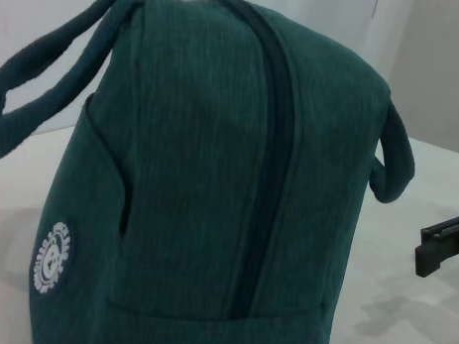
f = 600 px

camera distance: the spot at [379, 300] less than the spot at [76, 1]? yes
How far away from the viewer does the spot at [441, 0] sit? 1.578 m
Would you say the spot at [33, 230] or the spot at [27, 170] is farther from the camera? the spot at [27, 170]
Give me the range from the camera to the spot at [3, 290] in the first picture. 0.364 m
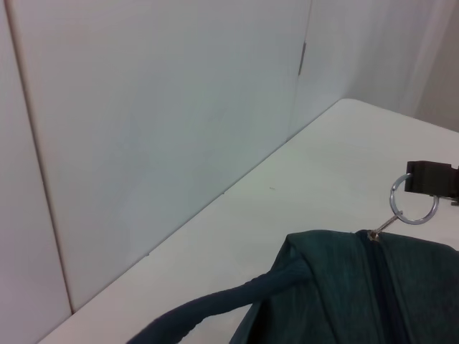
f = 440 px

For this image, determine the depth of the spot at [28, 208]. 0.297 m
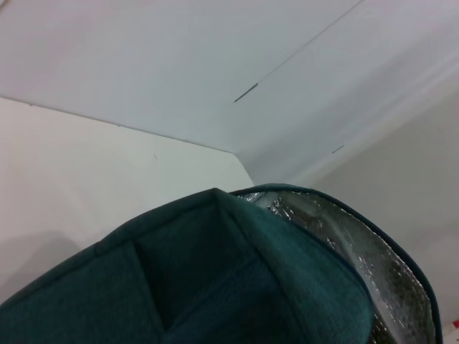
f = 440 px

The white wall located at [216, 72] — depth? 0.543 m
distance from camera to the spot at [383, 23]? 0.664 m
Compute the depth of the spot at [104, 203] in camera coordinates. 0.430 m
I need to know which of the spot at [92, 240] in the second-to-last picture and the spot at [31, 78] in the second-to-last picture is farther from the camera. the spot at [92, 240] in the second-to-last picture
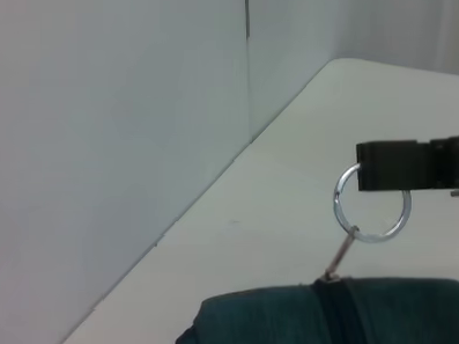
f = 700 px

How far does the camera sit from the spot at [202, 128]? 0.556 m
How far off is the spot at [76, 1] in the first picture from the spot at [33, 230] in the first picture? 0.245 m
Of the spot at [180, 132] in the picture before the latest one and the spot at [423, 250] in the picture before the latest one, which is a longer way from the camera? the spot at [423, 250] in the picture before the latest one
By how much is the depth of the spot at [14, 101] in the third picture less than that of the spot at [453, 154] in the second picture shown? 0.249 m
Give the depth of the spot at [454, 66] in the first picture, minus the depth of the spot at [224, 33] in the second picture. 1.207 m
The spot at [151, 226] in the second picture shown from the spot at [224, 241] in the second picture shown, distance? 0.083 m
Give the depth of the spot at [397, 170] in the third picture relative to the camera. 1.523 m
